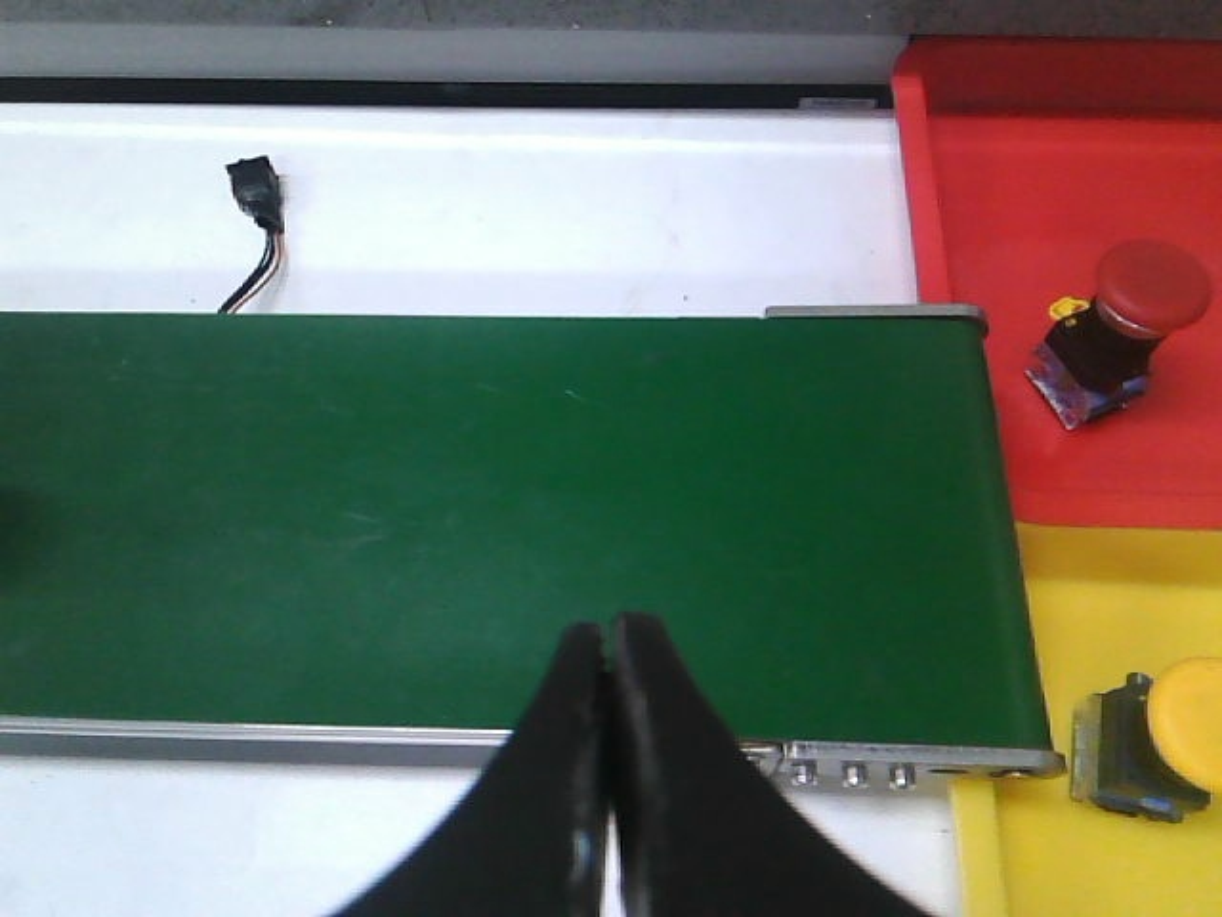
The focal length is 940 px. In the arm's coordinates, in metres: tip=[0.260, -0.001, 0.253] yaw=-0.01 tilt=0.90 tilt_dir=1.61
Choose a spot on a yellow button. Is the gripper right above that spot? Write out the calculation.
Yellow button: at (1186, 696)
Spot straight below the gripper: (666, 863)
Offset right in the picture: about 0.149 m
Offset up in the picture: about 0.040 m
Picture right, in the arm's axes = (cos(yaw), sin(yaw)) = (cos(-0.01), sin(-0.01)) = (1.000, -0.010)
Picture up, in the arm's axes = (-sin(yaw), cos(yaw)) = (0.010, 1.000)
Move = offset right * picture right + offset up * picture up = 0.149 * (1.000, -0.010) + 0.040 * (0.010, 1.000) = (0.149, 0.039) m
Target = tip + move = (0.260, -0.001) + (0.149, 0.039) = (0.409, 0.038) m
Distance to move = sqrt(0.149^2 + 0.039^2) = 0.154 m
Lined up (within 0.02 m)? 0.154 >= 0.02, so no
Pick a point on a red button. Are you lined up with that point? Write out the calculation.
Red button: at (1152, 281)
Spot straight below the gripper: (666, 863)
Offset right in the picture: about 0.178 m
Offset up in the picture: about 0.183 m
Picture right, in the arm's axes = (cos(yaw), sin(yaw)) = (cos(-0.01), sin(-0.01)) = (1.000, -0.010)
Picture up, in the arm's axes = (-sin(yaw), cos(yaw)) = (0.010, 1.000)
Move = offset right * picture right + offset up * picture up = 0.178 * (1.000, -0.010) + 0.183 * (0.010, 1.000) = (0.180, 0.181) m
Target = tip + move = (0.260, -0.001) + (0.180, 0.181) = (0.440, 0.180) m
Distance to move = sqrt(0.180^2 + 0.181^2) = 0.255 m
Lined up (within 0.02 m)? 0.255 >= 0.02, so no
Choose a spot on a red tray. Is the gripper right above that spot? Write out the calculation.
Red tray: at (1051, 151)
Spot straight below the gripper: (666, 863)
Offset right in the picture: about 0.198 m
Offset up in the picture: about 0.318 m
Picture right, in the arm's axes = (cos(yaw), sin(yaw)) = (cos(-0.01), sin(-0.01)) = (1.000, -0.010)
Picture up, in the arm's axes = (-sin(yaw), cos(yaw)) = (0.010, 1.000)
Move = offset right * picture right + offset up * picture up = 0.198 * (1.000, -0.010) + 0.318 * (0.010, 1.000) = (0.201, 0.316) m
Target = tip + move = (0.260, -0.001) + (0.201, 0.316) = (0.461, 0.315) m
Distance to move = sqrt(0.201^2 + 0.316^2) = 0.375 m
Lined up (within 0.02 m)? 0.375 >= 0.02, so no
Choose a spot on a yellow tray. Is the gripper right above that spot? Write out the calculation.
Yellow tray: at (1127, 600)
Spot straight below the gripper: (666, 863)
Offset right in the picture: about 0.175 m
Offset up in the picture: about 0.095 m
Picture right, in the arm's axes = (cos(yaw), sin(yaw)) = (cos(-0.01), sin(-0.01)) = (1.000, -0.010)
Picture up, in the arm's axes = (-sin(yaw), cos(yaw)) = (0.010, 1.000)
Move = offset right * picture right + offset up * picture up = 0.175 * (1.000, -0.010) + 0.095 * (0.010, 1.000) = (0.176, 0.093) m
Target = tip + move = (0.260, -0.001) + (0.176, 0.093) = (0.436, 0.092) m
Distance to move = sqrt(0.176^2 + 0.093^2) = 0.199 m
Lined up (within 0.02 m)? 0.199 >= 0.02, so no
